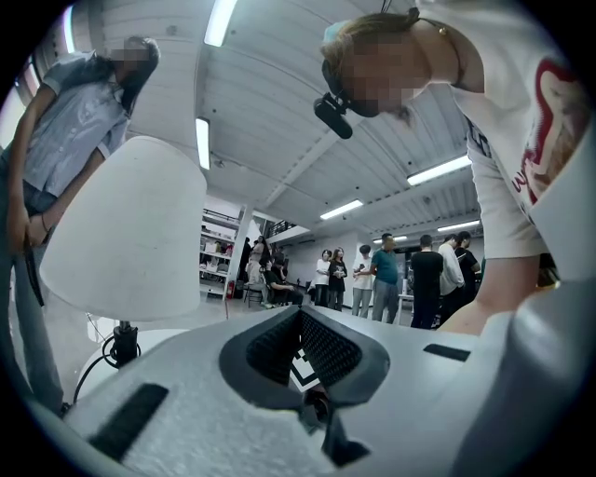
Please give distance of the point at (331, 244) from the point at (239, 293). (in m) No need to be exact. Around 3.83 metres, point to point.
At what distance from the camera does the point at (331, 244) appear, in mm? About 5665 millimetres from the camera.
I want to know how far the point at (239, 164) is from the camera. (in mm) Somewhere near 2836 millimetres.
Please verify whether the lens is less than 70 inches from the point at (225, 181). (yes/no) No.
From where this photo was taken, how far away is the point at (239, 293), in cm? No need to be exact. Somewhere near 374 centimetres.
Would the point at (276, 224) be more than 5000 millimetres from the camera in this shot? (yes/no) Yes.
